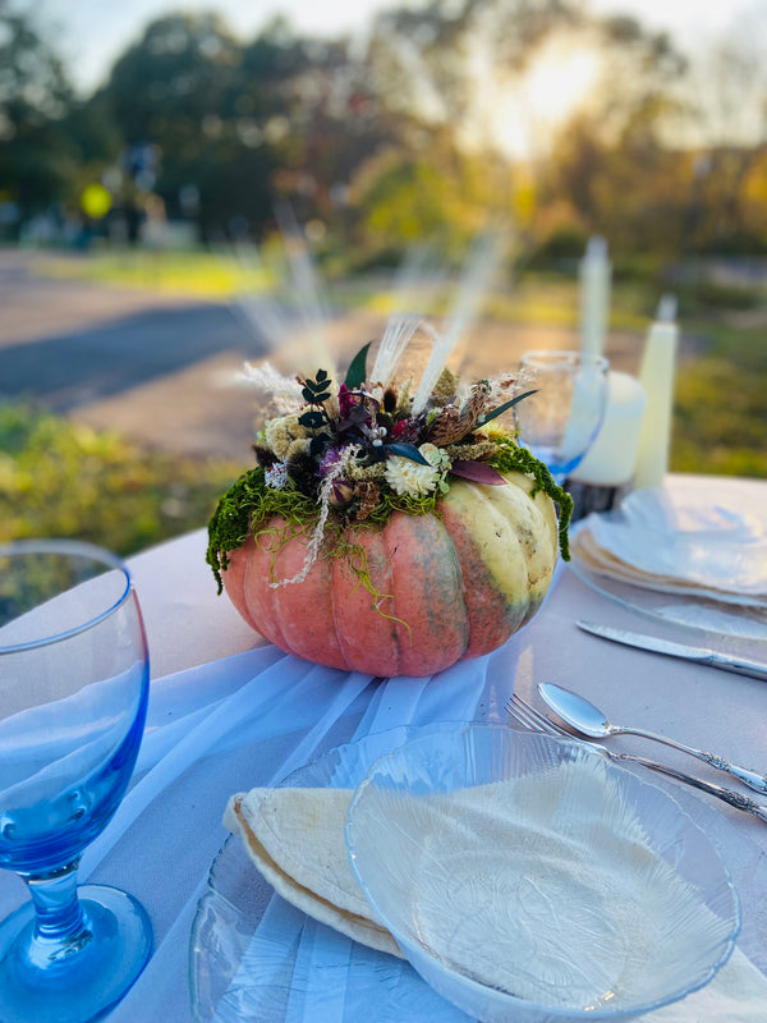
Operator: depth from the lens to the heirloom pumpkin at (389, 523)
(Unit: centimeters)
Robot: 76.7 cm, roughly.
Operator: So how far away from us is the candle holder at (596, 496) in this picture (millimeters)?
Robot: Roughly 1138 mm.
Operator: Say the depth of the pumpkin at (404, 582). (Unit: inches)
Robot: Depth: 30.1 in.
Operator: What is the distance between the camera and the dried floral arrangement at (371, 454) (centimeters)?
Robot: About 76.4 cm.
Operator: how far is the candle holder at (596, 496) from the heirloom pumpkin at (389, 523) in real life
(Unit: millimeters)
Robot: They're about 429 mm apart.
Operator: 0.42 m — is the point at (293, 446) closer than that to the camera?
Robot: Nope.
